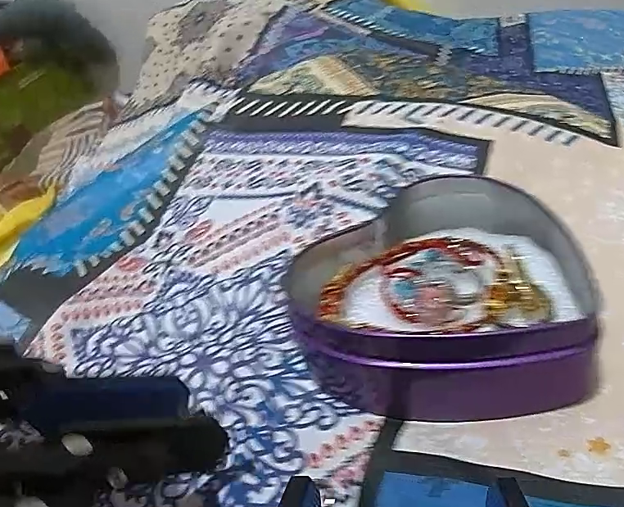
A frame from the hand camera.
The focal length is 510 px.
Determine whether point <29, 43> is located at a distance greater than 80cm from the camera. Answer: Yes
